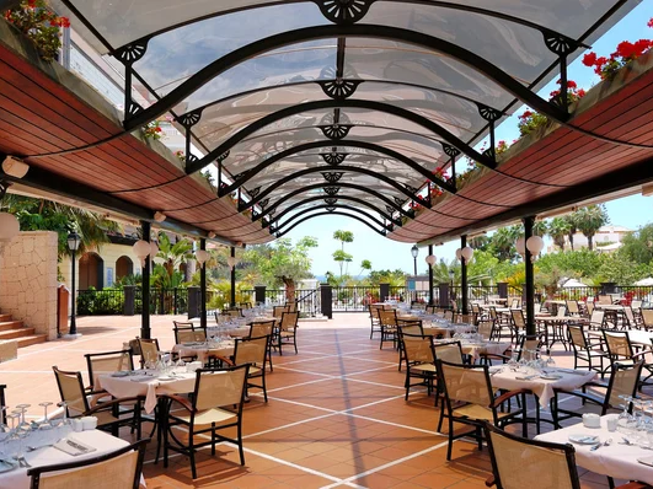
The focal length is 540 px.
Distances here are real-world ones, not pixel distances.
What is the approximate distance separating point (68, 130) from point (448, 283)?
746 inches

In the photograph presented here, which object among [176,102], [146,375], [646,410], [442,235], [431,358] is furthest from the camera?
[442,235]

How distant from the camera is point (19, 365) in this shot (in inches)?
397

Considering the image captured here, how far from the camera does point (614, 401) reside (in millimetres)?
4519

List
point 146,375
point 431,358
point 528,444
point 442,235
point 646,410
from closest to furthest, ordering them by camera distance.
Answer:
point 528,444 → point 646,410 → point 146,375 → point 431,358 → point 442,235

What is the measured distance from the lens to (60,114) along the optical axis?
3.77 metres

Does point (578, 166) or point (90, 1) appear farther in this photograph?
point (578, 166)

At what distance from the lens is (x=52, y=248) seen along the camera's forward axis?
45.3 ft

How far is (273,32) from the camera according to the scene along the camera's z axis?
4.92m

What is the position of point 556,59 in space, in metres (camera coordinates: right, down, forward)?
(2.04, -1.64, 4.78)

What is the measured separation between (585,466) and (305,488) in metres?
2.11

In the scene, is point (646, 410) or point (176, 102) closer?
point (646, 410)

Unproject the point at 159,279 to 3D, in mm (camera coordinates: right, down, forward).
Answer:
(-6675, 1399, 21570)

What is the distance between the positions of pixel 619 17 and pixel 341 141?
15.7ft

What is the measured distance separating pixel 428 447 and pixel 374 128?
199 inches

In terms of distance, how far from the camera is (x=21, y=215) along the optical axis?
16.2 m

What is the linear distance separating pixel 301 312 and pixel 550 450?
18.9 metres

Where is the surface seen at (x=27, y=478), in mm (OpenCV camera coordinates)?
(-1553, 1217, 2810)

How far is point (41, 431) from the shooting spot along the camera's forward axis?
3499 millimetres

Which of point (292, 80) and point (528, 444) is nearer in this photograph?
point (528, 444)

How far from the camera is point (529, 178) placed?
6.51 m

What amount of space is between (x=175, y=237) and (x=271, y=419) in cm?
2691

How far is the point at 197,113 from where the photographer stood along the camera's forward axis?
252 inches
